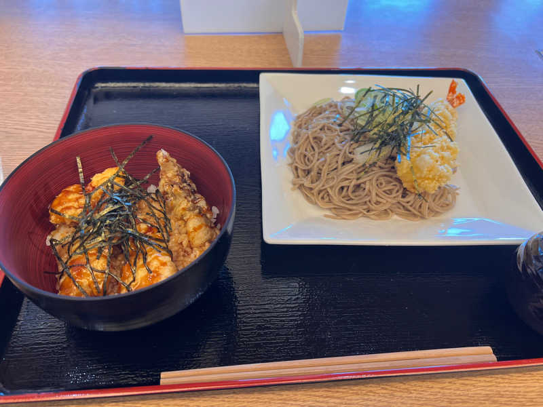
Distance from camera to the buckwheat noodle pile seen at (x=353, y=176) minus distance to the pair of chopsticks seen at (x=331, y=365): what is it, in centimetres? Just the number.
13.9

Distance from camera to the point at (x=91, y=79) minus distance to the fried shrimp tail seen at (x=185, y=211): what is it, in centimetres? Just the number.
14.6

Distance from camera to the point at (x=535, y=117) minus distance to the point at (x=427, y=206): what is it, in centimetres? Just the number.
9.3

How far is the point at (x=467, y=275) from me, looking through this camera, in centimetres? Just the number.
32.8

